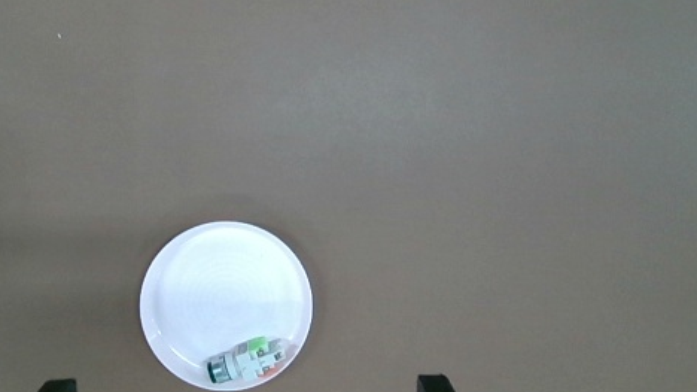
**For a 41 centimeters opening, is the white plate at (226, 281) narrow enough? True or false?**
True

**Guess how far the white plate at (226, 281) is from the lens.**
62.8 centimeters

